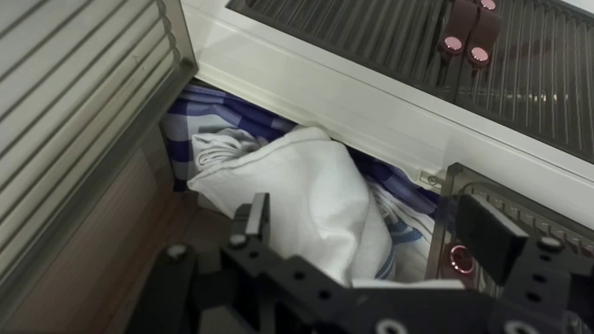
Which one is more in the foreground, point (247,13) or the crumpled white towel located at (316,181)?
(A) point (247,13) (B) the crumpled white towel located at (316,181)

B

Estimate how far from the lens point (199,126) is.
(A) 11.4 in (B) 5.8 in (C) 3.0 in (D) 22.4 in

A

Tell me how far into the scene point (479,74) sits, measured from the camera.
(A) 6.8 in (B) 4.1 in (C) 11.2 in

C

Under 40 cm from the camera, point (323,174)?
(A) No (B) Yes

B

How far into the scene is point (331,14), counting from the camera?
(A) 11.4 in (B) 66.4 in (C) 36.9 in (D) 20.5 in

A

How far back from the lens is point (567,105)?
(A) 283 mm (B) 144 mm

A

